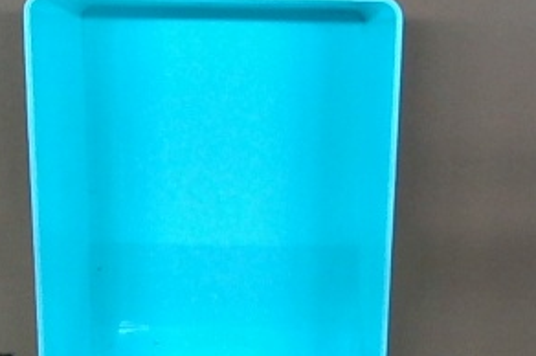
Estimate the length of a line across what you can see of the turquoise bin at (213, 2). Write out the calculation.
Actual span ≈ 24.4 cm
Opposite edges: (34, 218), (394, 224)
Span in the image = sqrt((394 - 34)^2 + (224 - 218)^2) = 360 px
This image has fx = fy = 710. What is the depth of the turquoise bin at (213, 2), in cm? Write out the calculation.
Distance = focal length * actual span / span in the image = 710 * 24.4 / 360 = 48.1 cm
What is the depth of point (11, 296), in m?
0.58
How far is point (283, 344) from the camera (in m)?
0.59
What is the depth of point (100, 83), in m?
0.55
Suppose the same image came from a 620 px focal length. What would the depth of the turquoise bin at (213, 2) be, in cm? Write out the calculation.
Distance = focal length * actual span / span in the image = 620 * 24.4 / 360 = 42.0 cm
